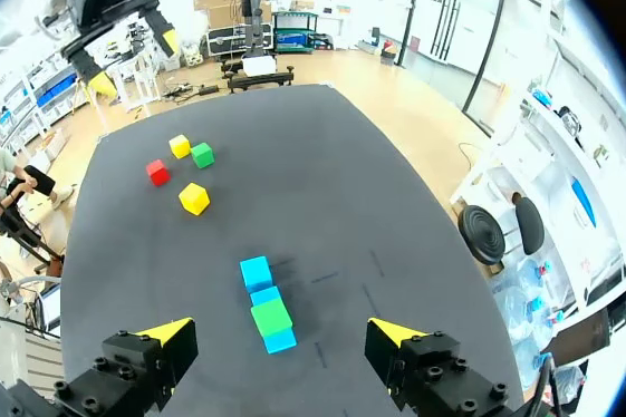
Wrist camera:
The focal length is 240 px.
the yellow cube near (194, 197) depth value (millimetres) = 309
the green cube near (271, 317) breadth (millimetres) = 30
